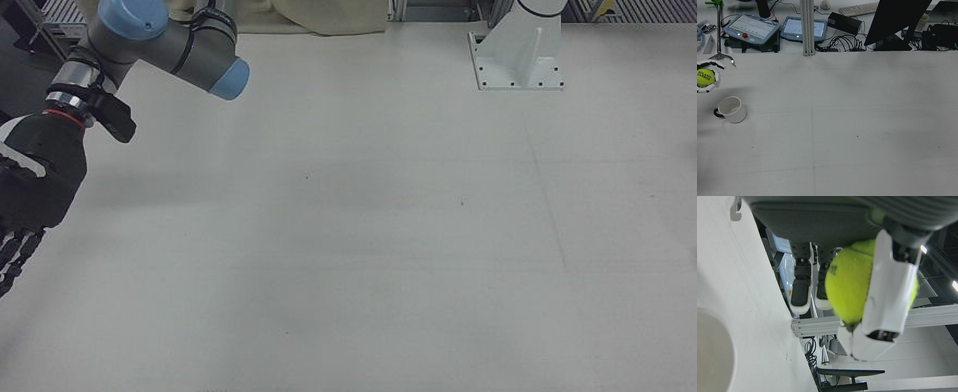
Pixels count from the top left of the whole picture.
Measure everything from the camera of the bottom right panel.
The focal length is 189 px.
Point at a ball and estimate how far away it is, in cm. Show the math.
Pixel: (854, 288)
Opposite edges: (841, 319), (853, 243)
Size in the image = √((853 − 841)² + (319 − 243)²) = 77 px
Real size ≈ 4.3 cm
Depth = focal length × real size ÷ size in the image = 189 × 4.3 ÷ 77 = 10.6 cm
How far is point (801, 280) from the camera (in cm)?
18.8
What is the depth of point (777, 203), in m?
0.083
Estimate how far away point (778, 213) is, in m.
0.088
